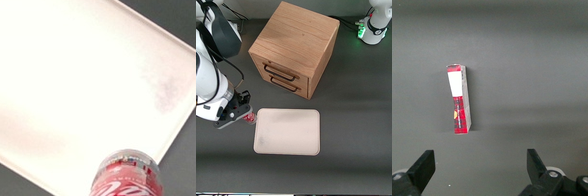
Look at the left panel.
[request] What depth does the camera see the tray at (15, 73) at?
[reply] Roughly 20.7 inches from the viewpoint.
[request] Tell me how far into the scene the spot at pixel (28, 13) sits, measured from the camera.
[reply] It's roughly 20.5 inches from the lens.
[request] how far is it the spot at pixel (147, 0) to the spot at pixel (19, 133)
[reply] Approximately 9.8 inches.
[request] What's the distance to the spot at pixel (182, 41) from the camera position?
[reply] I'd say 19.7 inches.
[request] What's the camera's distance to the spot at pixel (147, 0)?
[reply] Estimated at 19.9 inches.
